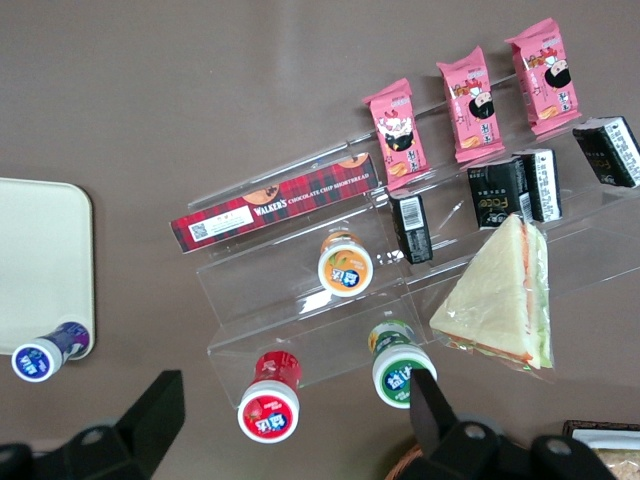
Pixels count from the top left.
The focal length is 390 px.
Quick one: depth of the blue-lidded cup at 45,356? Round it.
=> 0.50 m
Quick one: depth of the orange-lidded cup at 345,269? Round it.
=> 0.38 m
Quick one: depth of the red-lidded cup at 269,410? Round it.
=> 0.34 m
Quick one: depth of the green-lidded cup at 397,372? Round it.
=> 0.34 m
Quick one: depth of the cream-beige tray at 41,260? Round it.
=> 0.56 m
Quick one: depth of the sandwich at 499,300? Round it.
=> 0.34 m
